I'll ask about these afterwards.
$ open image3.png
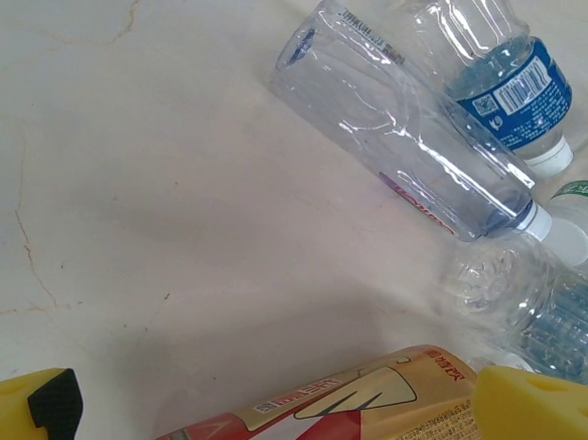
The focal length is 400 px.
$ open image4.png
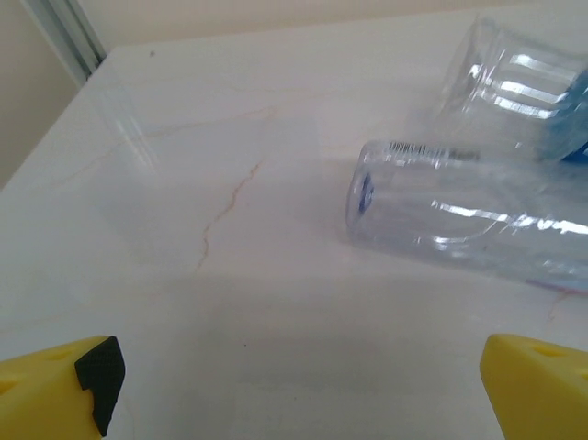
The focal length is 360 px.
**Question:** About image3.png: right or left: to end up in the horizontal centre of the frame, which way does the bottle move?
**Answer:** left

